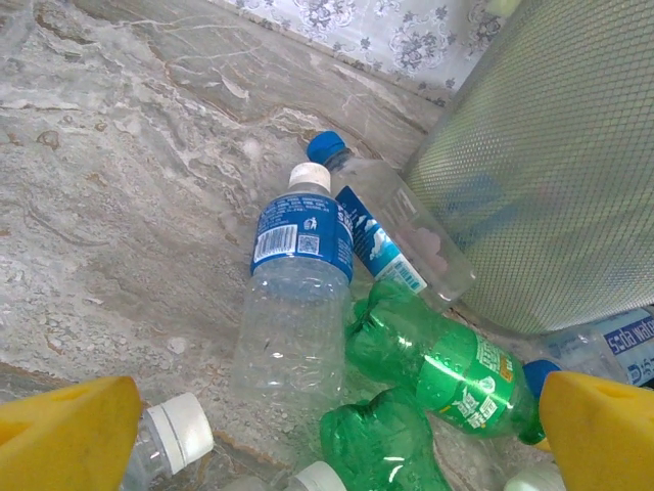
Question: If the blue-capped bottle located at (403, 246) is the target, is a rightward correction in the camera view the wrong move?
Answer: no

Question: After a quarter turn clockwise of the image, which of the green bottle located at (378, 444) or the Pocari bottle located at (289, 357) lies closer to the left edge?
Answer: the green bottle

